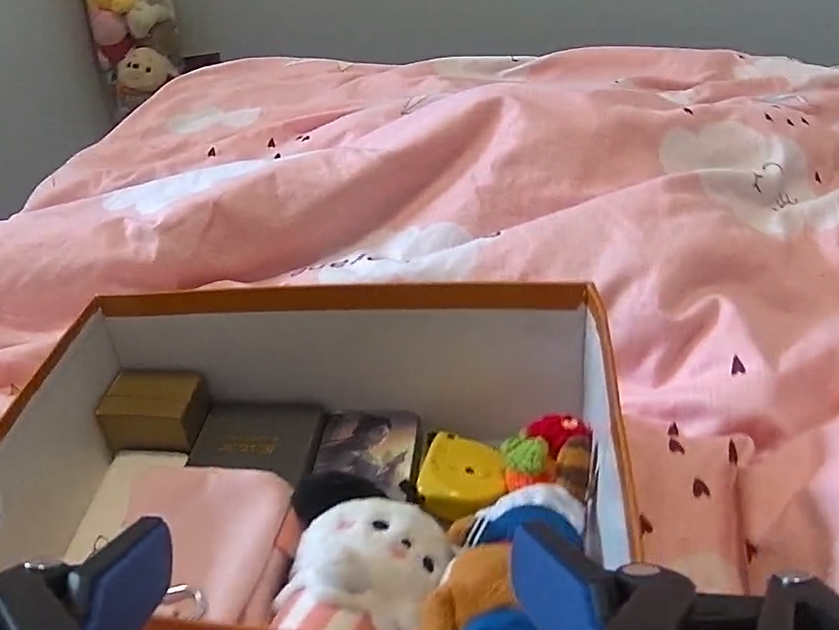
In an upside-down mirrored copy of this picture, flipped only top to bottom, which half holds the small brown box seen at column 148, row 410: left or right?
left

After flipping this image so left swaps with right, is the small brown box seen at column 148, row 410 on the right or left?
right

